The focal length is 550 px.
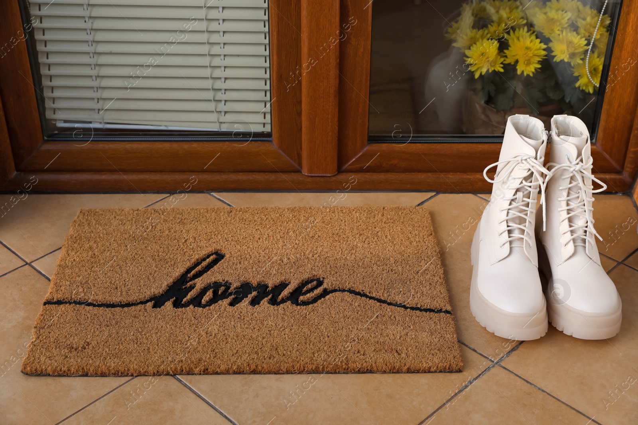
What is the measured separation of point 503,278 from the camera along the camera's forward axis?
106 cm

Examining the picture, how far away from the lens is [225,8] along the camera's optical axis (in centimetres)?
139

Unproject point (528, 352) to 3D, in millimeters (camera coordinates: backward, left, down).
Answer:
(-1056, -406, 271)

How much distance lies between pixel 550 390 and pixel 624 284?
15.4 inches

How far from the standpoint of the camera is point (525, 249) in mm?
1083

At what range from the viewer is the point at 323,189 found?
1.54 metres

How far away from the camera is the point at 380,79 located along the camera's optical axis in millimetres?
1466

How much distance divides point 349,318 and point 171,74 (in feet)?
2.69

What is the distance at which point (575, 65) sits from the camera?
4.83ft

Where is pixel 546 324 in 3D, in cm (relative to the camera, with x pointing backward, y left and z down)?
(-105, -44, 22)

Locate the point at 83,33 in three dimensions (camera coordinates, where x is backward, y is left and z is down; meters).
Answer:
(-1.40, 0.60, -0.46)

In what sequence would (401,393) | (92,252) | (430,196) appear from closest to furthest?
(401,393) < (92,252) < (430,196)

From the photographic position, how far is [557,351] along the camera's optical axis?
3.47 ft

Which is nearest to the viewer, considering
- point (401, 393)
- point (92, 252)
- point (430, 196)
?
point (401, 393)

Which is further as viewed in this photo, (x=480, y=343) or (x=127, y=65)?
(x=127, y=65)

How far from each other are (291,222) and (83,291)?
514 mm

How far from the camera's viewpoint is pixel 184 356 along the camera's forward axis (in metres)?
1.02

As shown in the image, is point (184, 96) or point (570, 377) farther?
point (184, 96)

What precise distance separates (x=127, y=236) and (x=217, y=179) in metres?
0.31

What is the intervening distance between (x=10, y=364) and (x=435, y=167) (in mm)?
1125

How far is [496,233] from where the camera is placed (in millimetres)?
1122

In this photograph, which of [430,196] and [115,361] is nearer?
[115,361]

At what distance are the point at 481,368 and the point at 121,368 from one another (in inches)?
26.2
